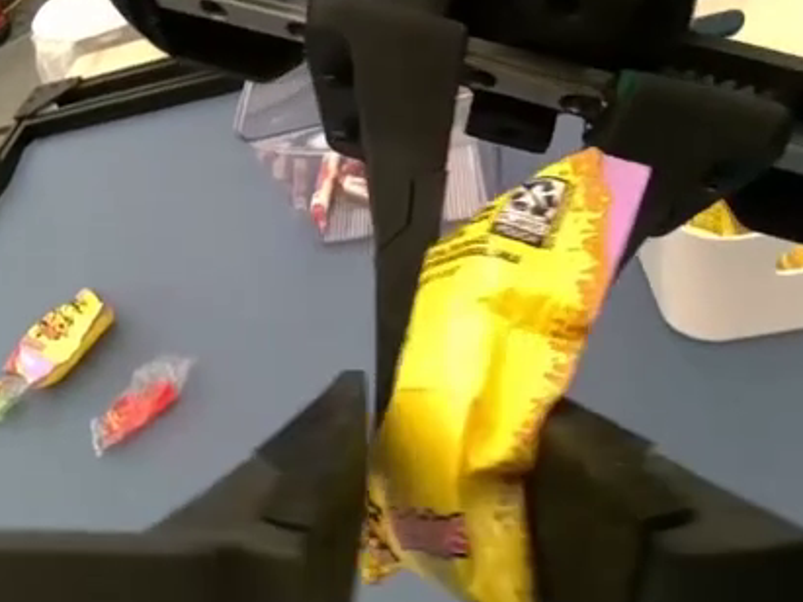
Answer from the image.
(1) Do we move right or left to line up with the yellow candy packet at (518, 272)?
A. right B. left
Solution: A. right
